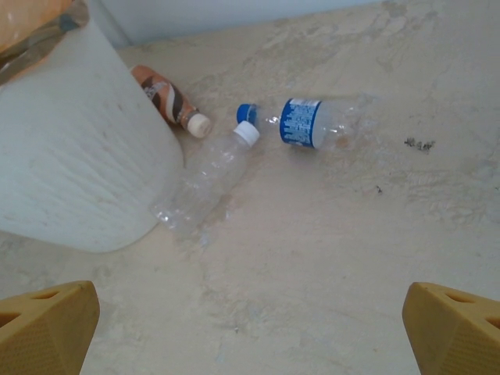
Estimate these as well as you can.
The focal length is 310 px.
Prompt: If the gripper's shell got scuffed by the blue label at <299, 112>, which side, left or right in the camera's view, would the scuff most likely be on?
Response: right

Prompt: If the arms must not cross, with one working from the image's left and the other from its right, which object goes to the right arm, the bottle at <217, 167> or the blue label at <299, 112>?
Response: the blue label

Prompt: If I rotate the picture 270 degrees clockwise, is the gripper below or above the bottle at <217, 167>?
Response: above

